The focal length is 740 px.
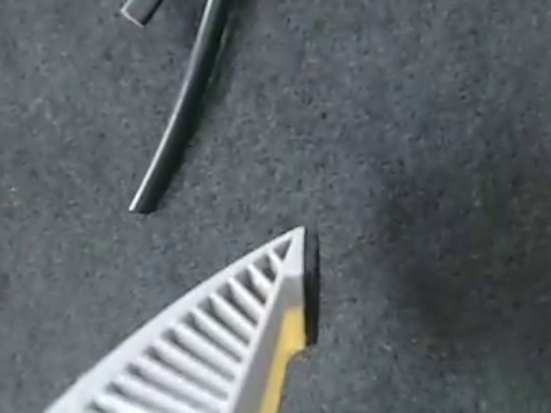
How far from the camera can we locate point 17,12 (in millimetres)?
170

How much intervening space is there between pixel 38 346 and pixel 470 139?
10.4 cm

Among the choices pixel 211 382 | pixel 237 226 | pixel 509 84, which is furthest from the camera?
pixel 237 226

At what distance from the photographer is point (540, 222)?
0.426ft

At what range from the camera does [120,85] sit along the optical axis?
0.161 meters

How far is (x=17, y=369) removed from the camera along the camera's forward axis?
0.572 ft

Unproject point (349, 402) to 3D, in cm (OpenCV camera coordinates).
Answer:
(1.4, 3.7, 14.6)

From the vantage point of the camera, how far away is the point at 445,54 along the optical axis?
134 mm

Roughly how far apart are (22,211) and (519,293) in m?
0.109

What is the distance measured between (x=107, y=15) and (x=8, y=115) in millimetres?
33

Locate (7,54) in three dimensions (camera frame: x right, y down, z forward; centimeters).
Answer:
(-6.0, -3.4, 17.2)

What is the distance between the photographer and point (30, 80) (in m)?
0.170

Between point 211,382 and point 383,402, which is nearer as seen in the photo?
point 211,382

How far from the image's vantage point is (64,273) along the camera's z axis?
16.9cm

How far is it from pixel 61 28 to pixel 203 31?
36 mm

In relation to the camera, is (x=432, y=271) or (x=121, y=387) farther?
(x=432, y=271)

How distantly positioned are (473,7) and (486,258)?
0.046 metres

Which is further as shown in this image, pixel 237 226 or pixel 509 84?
pixel 237 226

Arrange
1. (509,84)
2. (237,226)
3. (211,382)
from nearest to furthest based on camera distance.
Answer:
(211,382)
(509,84)
(237,226)

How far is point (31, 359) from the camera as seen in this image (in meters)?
0.173

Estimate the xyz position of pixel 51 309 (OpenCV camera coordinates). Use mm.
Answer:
(-48, 22, 171)

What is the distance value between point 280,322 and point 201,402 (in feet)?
0.065

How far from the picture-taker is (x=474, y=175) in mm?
133
